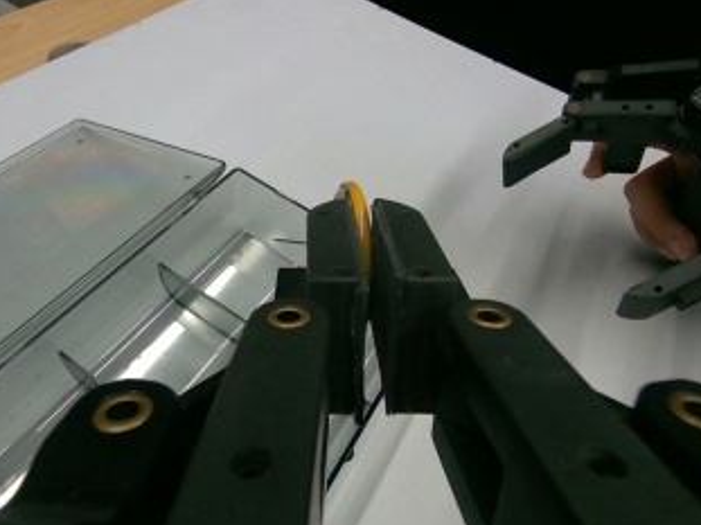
Is it the spot at pixel [589, 181] or the spot at pixel [271, 278] that's farther from the camera? Use a full sentence.
Depth comparison of the spot at pixel [589, 181] and the spot at pixel [271, 278]: the farther is the spot at pixel [589, 181].
Length of the straight line joining the spot at pixel [48, 503] and the spot at pixel [271, 278] (cm)? Reply in plain English.
Straight-line distance, the spot at pixel [48, 503] to the spot at pixel [271, 278]: 22.5 centimetres.
I want to know how far the spot at pixel [251, 170] is from the camera. In cm, please. Use a full sentence.
From the lens, the spot at pixel [251, 170] is about 32.0 centimetres away.
Is the gap between the camera and the spot at pixel [591, 354] smaller than 14 centimetres? Return a boolean.
False
Give me the difference in range between the spot at pixel [650, 359] and the spot at pixel [48, 503], the first being farther. In cm, please. Use a full sentence.
Compared with the spot at pixel [48, 503], the spot at pixel [650, 359] is farther from the lens by 25.0 centimetres.
camera to the spot at pixel [48, 66] distance pls
In cm, please. Tell me briefly.
The depth of the spot at pixel [48, 66] is 33.4 centimetres.
